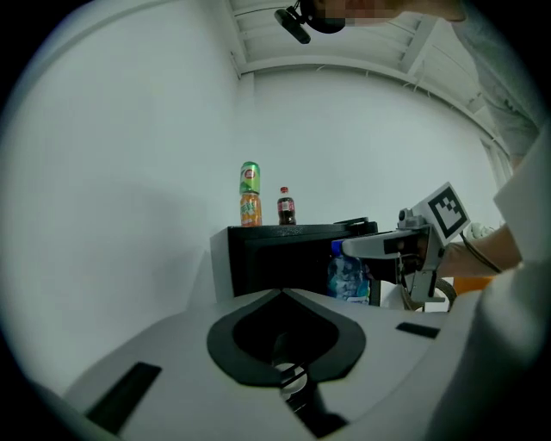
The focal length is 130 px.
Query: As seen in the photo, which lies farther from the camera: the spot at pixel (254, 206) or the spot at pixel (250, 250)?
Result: The spot at pixel (254, 206).
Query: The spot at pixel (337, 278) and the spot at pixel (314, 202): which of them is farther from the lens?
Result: The spot at pixel (314, 202).
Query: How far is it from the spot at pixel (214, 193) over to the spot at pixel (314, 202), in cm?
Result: Around 57.5 centimetres.
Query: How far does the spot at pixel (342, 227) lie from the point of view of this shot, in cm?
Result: Around 32.3 centimetres.
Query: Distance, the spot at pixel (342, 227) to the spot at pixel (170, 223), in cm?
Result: Around 49.8 centimetres.
